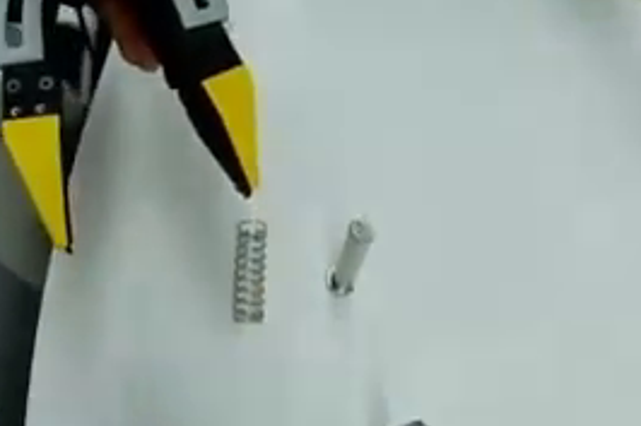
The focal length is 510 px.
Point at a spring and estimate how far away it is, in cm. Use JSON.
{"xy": [249, 299], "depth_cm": 25.9}
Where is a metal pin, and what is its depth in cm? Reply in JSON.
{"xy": [360, 234], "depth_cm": 21.3}
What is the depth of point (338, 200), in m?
0.292
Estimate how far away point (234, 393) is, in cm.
24.2
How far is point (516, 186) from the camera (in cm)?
30.7
